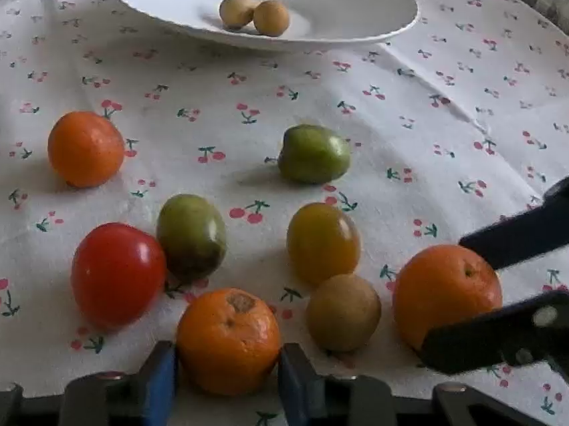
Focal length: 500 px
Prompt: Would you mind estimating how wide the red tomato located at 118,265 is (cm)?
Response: That'd be about 3 cm.

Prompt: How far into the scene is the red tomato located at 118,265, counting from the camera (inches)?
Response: Approximately 6 in.

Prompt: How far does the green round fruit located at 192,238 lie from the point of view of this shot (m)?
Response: It's roughly 0.19 m from the lens.

